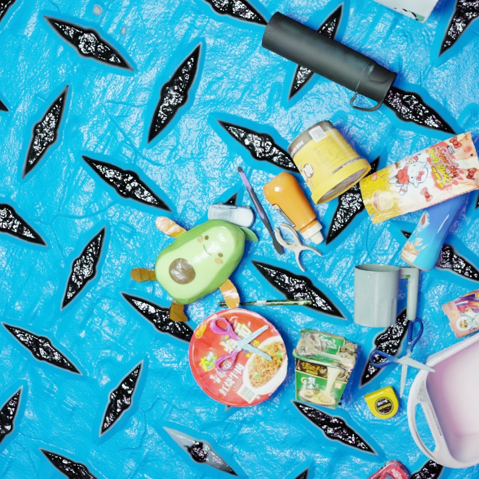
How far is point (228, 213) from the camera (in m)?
1.153
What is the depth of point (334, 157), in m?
1.035
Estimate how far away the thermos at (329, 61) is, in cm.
109.0
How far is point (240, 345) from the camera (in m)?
1.131
